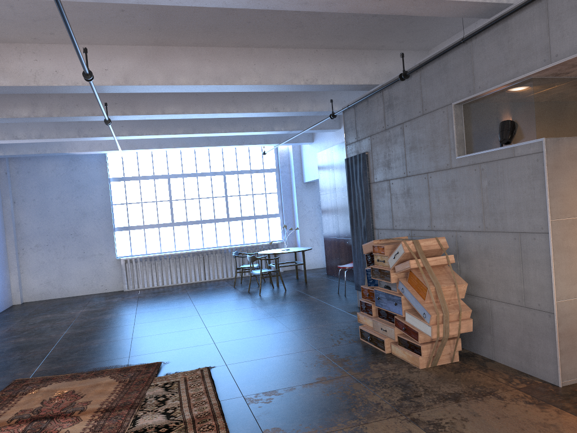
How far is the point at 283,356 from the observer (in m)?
5.94

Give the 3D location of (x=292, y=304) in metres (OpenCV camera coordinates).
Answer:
(-0.31, 1.42, 9.16)

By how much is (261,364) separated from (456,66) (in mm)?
3900

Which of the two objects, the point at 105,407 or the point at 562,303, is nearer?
the point at 562,303

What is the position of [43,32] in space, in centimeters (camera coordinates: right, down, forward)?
(-304, -221, 568)

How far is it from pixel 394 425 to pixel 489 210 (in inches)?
92.3

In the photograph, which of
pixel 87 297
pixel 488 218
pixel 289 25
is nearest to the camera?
pixel 488 218

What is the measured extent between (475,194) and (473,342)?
1.63 meters

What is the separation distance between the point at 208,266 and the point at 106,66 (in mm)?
8101

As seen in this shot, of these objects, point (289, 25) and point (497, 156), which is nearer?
point (497, 156)

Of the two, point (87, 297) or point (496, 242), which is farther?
point (87, 297)

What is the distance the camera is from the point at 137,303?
35.5 feet

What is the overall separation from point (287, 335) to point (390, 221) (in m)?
2.16

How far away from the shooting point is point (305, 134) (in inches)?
515

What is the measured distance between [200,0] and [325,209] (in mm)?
8772

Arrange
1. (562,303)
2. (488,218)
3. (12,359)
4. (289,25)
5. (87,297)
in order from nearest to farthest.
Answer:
(562,303) → (488,218) → (289,25) → (12,359) → (87,297)

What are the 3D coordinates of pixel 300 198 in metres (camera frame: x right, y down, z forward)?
(-0.28, -0.84, 14.30)

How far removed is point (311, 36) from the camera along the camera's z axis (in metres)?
6.54

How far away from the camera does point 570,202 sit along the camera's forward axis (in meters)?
4.32

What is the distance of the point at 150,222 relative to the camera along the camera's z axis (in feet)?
44.4

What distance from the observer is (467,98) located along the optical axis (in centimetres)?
515

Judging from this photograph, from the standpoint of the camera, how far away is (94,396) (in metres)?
4.99

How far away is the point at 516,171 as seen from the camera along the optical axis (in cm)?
458
